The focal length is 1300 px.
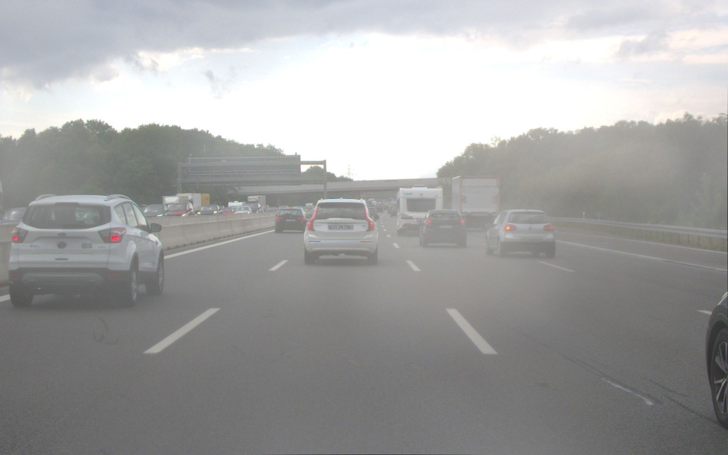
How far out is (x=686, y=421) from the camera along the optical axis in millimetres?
9408

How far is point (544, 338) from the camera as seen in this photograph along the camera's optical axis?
1540 cm

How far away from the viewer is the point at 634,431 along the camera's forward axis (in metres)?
8.88

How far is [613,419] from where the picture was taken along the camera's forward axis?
939cm

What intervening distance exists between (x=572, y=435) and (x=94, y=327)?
9.12 m

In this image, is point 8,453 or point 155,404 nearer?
point 8,453

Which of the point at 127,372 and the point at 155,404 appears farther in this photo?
the point at 127,372

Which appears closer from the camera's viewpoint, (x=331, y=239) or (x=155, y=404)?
(x=155, y=404)

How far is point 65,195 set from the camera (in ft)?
56.4

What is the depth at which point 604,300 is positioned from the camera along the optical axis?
21489mm

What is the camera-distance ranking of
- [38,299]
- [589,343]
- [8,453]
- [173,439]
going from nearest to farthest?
[8,453], [173,439], [589,343], [38,299]

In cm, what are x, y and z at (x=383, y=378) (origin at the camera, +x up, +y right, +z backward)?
(-138, 20, -1157)

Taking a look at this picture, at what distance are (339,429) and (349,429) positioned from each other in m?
0.07

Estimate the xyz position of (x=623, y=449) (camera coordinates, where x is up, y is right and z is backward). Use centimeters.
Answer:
(-144, 167, -829)

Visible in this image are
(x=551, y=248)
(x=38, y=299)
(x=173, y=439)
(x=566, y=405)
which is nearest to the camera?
(x=173, y=439)

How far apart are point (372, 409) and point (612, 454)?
222cm

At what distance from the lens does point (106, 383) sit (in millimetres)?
11131

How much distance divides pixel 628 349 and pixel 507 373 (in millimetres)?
2770

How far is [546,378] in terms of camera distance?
458 inches

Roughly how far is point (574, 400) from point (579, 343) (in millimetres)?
4405

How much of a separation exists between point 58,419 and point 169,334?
19.9 ft

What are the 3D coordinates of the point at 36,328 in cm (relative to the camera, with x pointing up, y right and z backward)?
(-135, -419, -1679)

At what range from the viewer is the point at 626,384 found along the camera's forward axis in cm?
1137
